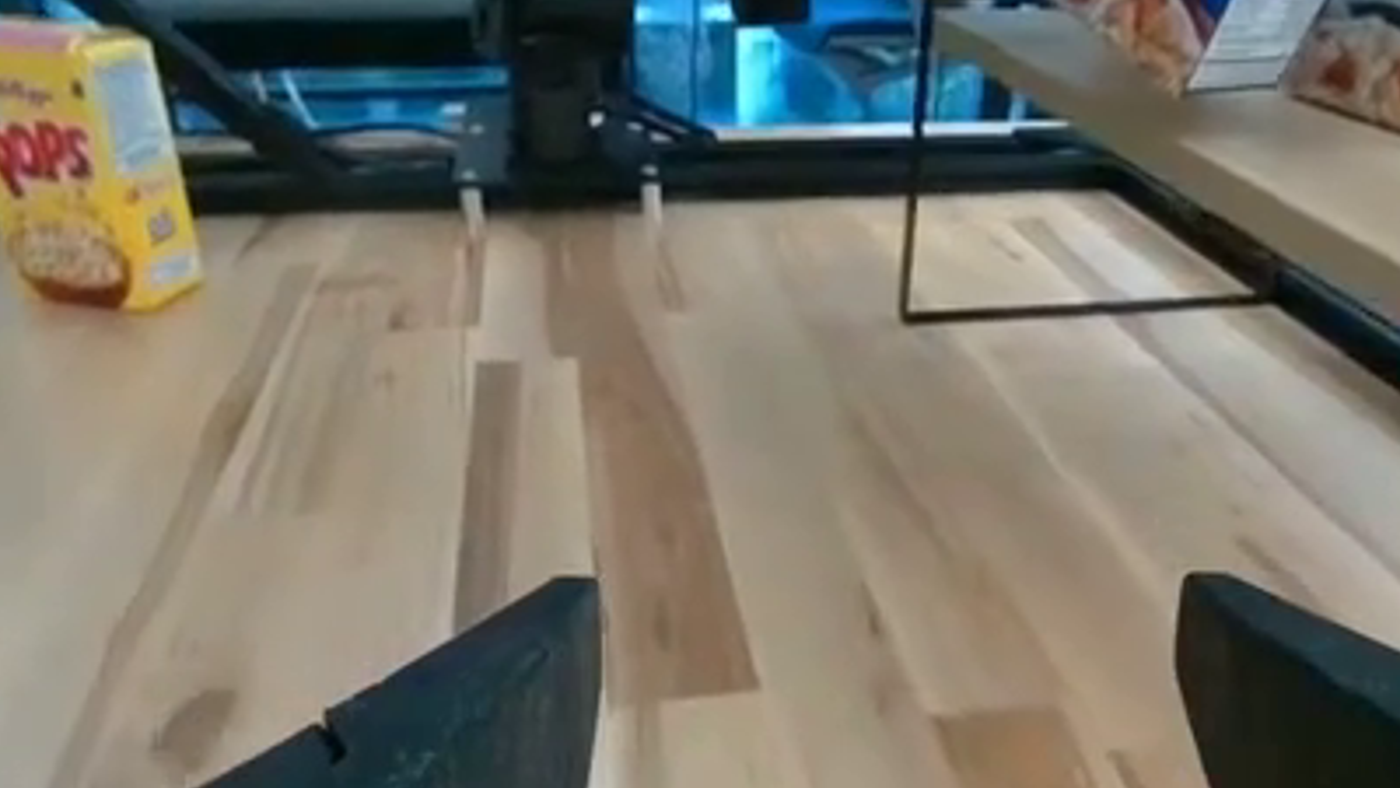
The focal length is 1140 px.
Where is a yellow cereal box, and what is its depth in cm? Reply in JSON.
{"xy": [54, 78], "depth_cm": 48.7}
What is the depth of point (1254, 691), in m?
0.090
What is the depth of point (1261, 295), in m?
0.612
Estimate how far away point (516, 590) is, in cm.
36.3
